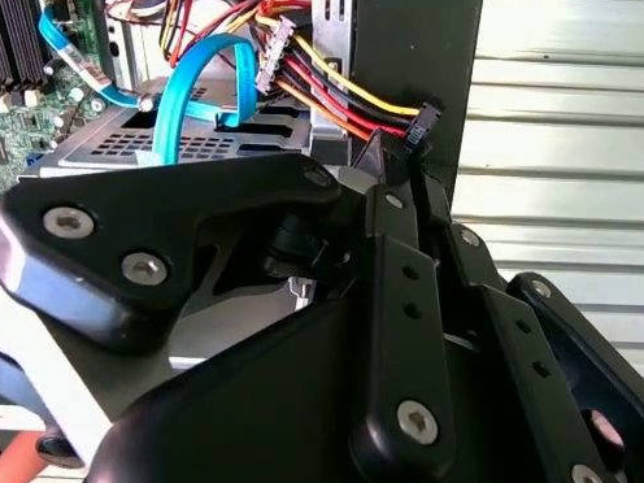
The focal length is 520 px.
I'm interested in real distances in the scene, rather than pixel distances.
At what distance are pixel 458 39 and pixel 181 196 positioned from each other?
0.099 meters

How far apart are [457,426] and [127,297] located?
5.1 cm

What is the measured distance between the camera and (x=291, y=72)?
0.507 feet

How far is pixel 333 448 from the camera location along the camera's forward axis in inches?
2.61

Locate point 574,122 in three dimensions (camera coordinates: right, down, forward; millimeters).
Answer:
(170, -80, 331)

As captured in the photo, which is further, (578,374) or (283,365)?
(578,374)

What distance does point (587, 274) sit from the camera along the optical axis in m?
0.396

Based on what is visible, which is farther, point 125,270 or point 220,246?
point 220,246

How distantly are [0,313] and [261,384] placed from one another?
1.63 inches

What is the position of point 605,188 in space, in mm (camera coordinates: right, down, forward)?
(204, -38, 354)

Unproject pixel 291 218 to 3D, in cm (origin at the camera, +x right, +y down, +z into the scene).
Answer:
(-0.6, -0.5, 10.9)

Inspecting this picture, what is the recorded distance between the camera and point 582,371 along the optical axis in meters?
0.102

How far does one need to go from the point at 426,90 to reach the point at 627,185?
0.272 metres

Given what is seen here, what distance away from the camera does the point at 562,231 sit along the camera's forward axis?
0.377 metres

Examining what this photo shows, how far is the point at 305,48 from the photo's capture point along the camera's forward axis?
5.96 inches

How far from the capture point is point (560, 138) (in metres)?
0.337

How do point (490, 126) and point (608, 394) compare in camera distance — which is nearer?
point (608, 394)

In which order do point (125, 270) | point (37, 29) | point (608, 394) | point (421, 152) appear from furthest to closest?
1. point (37, 29)
2. point (421, 152)
3. point (608, 394)
4. point (125, 270)

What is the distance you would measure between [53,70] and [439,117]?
0.854 feet

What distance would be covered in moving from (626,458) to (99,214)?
98mm

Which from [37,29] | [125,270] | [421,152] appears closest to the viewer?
[125,270]

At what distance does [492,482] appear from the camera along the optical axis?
0.071 meters

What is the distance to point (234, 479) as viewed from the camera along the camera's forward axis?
5.8 cm
